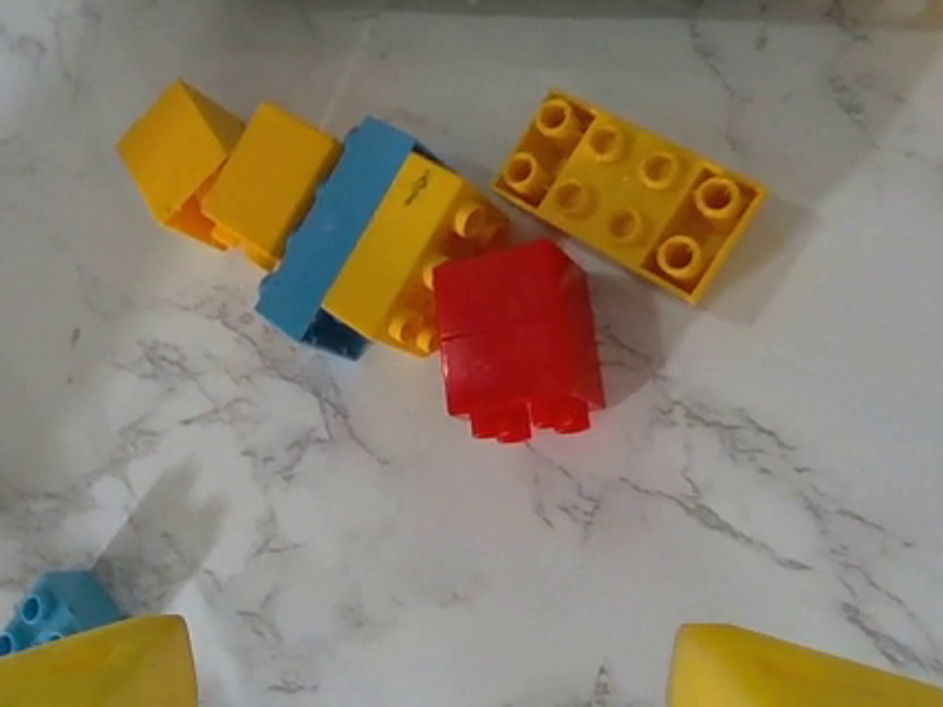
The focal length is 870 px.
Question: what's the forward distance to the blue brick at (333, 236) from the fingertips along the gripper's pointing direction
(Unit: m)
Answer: About 0.16 m.

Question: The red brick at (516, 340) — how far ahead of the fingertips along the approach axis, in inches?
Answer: About 5 in.

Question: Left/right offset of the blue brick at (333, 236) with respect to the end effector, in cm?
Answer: Left 3 cm.

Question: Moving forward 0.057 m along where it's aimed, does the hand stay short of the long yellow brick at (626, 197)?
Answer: Yes.

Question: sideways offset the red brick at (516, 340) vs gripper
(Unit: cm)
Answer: Right 2 cm.

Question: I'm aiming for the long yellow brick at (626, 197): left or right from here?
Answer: Right.

